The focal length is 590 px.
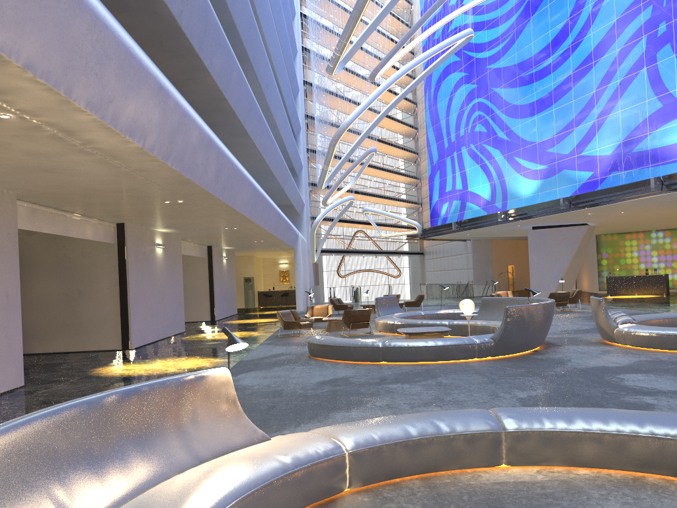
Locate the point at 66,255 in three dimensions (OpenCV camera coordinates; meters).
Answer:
(-7.37, -0.50, 15.87)

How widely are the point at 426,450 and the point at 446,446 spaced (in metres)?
0.18

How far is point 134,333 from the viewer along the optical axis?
16056 mm

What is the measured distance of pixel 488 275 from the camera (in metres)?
46.2

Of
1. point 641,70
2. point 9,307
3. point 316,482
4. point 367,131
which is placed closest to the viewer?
point 316,482

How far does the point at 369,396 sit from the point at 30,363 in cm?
959

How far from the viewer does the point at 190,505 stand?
3.29 m

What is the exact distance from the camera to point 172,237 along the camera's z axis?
66.3 feet

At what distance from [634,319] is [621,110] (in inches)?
599

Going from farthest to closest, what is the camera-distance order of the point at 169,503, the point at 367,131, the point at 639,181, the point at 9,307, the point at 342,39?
the point at 367,131 > the point at 639,181 > the point at 342,39 > the point at 9,307 > the point at 169,503

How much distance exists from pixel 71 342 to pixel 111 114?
1113cm

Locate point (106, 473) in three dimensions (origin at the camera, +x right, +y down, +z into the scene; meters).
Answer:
(-1.37, 1.18, 3.47)

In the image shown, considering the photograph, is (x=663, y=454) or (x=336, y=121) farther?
(x=336, y=121)

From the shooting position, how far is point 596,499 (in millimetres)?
4132

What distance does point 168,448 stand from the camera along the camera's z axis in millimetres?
3981

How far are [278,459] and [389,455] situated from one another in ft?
3.11

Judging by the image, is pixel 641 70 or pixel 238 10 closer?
pixel 238 10

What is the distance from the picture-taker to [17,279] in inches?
408

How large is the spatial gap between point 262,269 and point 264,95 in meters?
22.4

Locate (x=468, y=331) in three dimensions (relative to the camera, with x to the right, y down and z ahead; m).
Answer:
(3.26, 1.44, 14.68)

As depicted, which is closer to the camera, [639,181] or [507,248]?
[639,181]

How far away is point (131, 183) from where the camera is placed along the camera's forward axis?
10.1 meters

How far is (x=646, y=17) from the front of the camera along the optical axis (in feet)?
75.0
